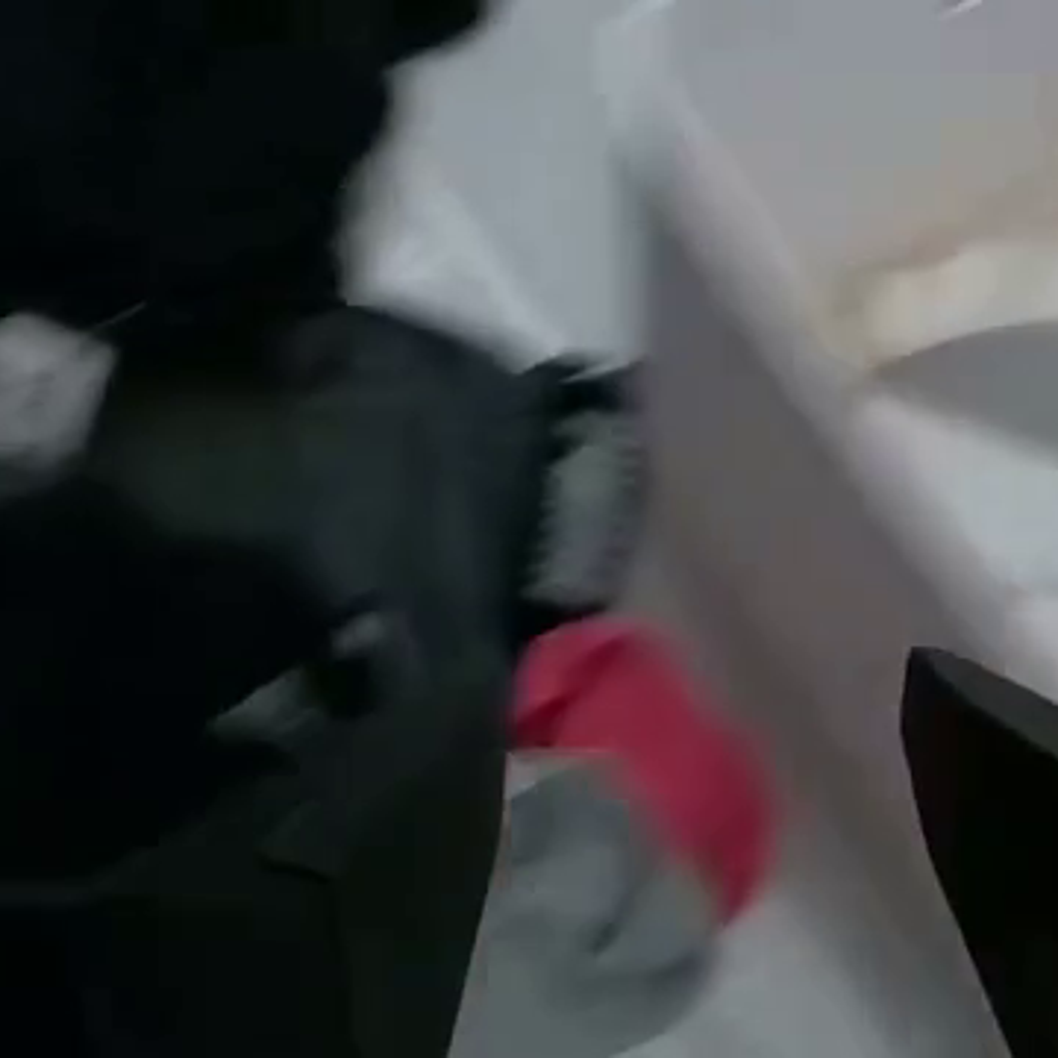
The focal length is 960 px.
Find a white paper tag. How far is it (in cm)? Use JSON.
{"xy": [36, 368], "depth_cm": 34.9}
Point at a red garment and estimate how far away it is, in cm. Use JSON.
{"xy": [606, 695], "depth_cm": 31.1}
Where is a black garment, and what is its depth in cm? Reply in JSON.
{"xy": [104, 148], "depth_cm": 36.4}
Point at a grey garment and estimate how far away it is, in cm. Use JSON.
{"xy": [592, 965], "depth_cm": 30.5}
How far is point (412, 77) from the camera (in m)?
0.41
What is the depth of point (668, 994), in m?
0.32
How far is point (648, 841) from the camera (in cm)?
30.0
